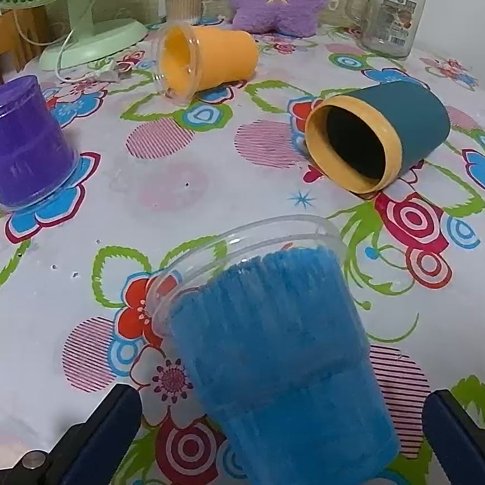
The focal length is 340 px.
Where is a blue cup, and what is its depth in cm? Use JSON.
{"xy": [283, 375], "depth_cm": 9.1}
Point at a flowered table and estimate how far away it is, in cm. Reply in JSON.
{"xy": [221, 190], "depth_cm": 20.9}
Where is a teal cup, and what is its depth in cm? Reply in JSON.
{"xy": [381, 140], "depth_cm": 17.4}
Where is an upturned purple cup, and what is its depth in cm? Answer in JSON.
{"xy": [22, 145], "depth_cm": 15.9}
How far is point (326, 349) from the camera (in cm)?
9.5
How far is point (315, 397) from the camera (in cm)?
9.1
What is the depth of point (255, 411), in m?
0.09
